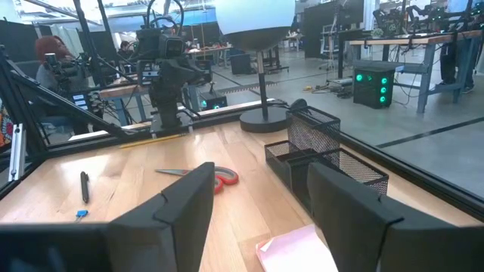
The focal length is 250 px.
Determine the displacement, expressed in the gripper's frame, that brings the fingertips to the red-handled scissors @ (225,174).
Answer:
left: 0.045 meters / down: 0.182 meters / forward: 0.323 meters
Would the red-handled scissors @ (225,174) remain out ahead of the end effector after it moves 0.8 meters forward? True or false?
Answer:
false
